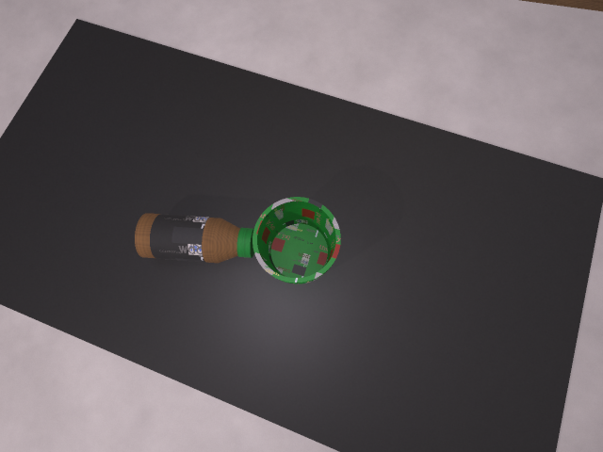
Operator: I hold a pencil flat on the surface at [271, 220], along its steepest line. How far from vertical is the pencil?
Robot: 6°
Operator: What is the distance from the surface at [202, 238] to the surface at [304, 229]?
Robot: 109 mm
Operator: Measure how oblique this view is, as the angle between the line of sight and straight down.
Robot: 16°
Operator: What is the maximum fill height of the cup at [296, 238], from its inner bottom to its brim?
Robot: 56 mm
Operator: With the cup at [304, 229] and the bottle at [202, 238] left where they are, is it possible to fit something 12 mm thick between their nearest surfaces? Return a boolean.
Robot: false
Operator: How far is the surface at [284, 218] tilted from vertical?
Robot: 7°
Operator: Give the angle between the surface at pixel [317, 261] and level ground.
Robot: 0°
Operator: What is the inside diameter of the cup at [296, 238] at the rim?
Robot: 73 mm
